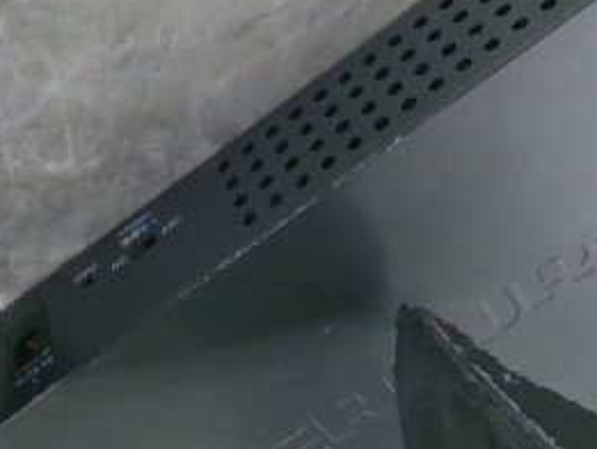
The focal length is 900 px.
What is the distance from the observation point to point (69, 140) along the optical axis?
144mm

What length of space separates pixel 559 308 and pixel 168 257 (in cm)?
7.4

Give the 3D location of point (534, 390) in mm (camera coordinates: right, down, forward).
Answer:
(27, 19, 107)

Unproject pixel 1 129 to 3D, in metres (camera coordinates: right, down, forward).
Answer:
(-0.047, -0.015, 0.138)

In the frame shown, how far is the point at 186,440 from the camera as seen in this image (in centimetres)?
15.9

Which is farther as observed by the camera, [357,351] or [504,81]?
[357,351]

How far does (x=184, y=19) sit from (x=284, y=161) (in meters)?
0.028

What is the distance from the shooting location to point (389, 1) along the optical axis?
149 millimetres

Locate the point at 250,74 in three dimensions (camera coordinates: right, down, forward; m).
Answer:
(-0.008, -0.025, 0.148)

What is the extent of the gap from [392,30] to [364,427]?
7.4 centimetres

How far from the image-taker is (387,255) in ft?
0.489

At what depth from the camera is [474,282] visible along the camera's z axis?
0.158 meters

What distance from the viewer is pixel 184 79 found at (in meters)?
0.144

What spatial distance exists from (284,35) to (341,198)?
29 millimetres

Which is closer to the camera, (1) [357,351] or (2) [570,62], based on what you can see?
(2) [570,62]

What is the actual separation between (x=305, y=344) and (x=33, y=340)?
0.047 m

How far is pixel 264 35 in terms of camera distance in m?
0.145

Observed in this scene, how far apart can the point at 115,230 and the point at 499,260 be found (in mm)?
67

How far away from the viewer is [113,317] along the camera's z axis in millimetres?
145

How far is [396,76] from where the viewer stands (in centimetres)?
14.3
